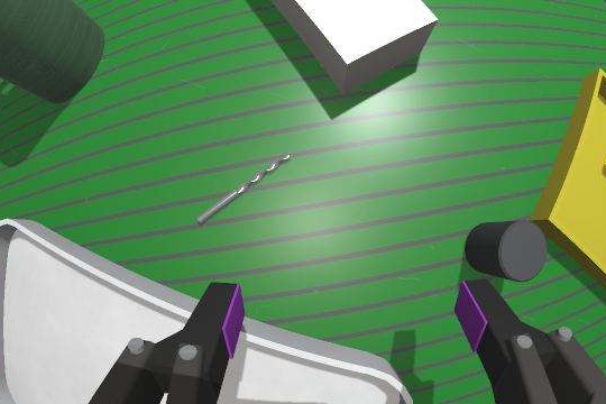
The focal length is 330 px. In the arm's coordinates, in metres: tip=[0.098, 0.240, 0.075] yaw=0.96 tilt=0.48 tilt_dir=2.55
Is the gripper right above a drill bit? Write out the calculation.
Drill bit: at (239, 190)
Where the gripper would land: (343, 274)
Error right in the image ≈ -0.053 m
Error up in the image ≈ 0.042 m
Image right, in the arm's axes = (cos(yaw), sin(yaw)) = (cos(0.96), sin(0.96)) = (0.574, 0.819)
Image up, in the arm's axes = (-sin(yaw), cos(yaw)) = (-0.819, 0.574)
Move = error right × image right + error up × image up = -0.053 × (0.574, 0.819) + 0.042 × (-0.819, 0.574) = (-0.065, -0.019) m
Target = tip + move = (0.098, 0.240) + (-0.065, -0.019) = (0.033, 0.221) m
Distance to move = √((-0.065)² + (-0.019)²) = 0.068 m
Lined up (within 0.02 m)? 0.068 ≥ 0.02, so no
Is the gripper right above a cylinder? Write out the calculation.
Cylinder: at (506, 249)
Where the gripper would land: (343, 274)
Error right in the image ≈ 0.069 m
Error up in the image ≈ 0.013 m
Image right, in the arm's axes = (cos(yaw), sin(yaw)) = (cos(0.96), sin(0.96)) = (0.574, 0.819)
Image up, in the arm's axes = (-sin(yaw), cos(yaw)) = (-0.819, 0.574)
Move = error right × image right + error up × image up = 0.069 × (0.574, 0.819) + 0.013 × (-0.819, 0.574) = (0.029, 0.064) m
Target = tip + move = (0.098, 0.240) + (0.029, 0.064) = (0.127, 0.304) m
Distance to move = √(0.029² + 0.064²) = 0.070 m
Lined up (within 0.02 m)? 0.070 ≥ 0.02, so no
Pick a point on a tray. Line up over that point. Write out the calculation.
Tray: at (599, 191)
Where the gripper would land: (343, 274)
Error right in the image ≈ 0.173 m
Error up in the image ≈ 0.044 m
Image right, in the arm's axes = (cos(yaw), sin(yaw)) = (cos(0.96), sin(0.96)) = (0.574, 0.819)
Image up, in the arm's axes = (-sin(yaw), cos(yaw)) = (-0.819, 0.574)
Move = error right × image right + error up × image up = 0.173 × (0.574, 0.819) + 0.044 × (-0.819, 0.574) = (0.063, 0.167) m
Target = tip + move = (0.098, 0.240) + (0.063, 0.167) = (0.161, 0.407) m
Distance to move = √(0.063² + 0.167²) = 0.178 m
Lined up before the move (within 0.02 m)? 0.178 ≥ 0.02, so no
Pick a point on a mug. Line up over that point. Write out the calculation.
Mug: at (34, 44)
Where the gripper would land: (343, 274)
Error right in the image ≈ -0.171 m
Error up in the image ≈ 0.121 m
Image right, in the arm's axes = (cos(yaw), sin(yaw)) = (cos(0.96), sin(0.96)) = (0.574, 0.819)
Image up, in the arm's axes = (-sin(yaw), cos(yaw)) = (-0.819, 0.574)
Move = error right × image right + error up × image up = -0.171 × (0.574, 0.819) + 0.121 × (-0.819, 0.574) = (-0.197, -0.071) m
Target = tip + move = (0.098, 0.240) + (-0.197, -0.071) = (-0.099, 0.169) m
Distance to move = √((-0.197)² + (-0.071)²) = 0.209 m
Lined up before the move (within 0.02 m)? 0.209 ≥ 0.02, so no
